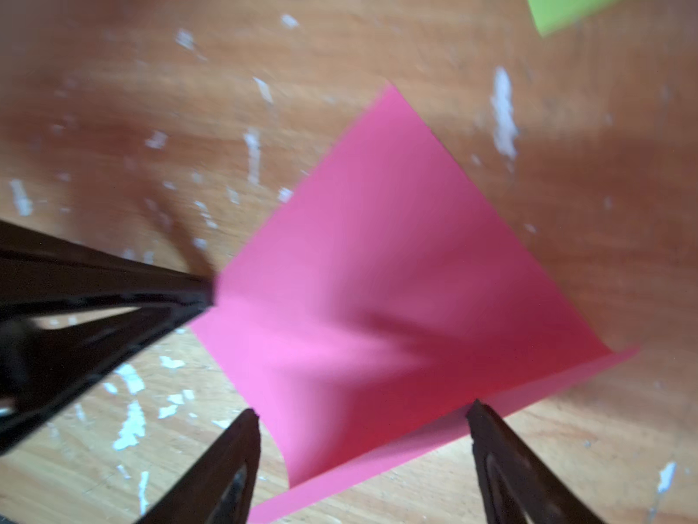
The depth gap between point (501, 32) and the farther point (306, 133) is 2.6cm.
As the crow flies, point (555, 47) to point (455, 384) is 12.2cm.
The actual distance between point (432, 198) and point (501, 32) is close to 5.8cm.
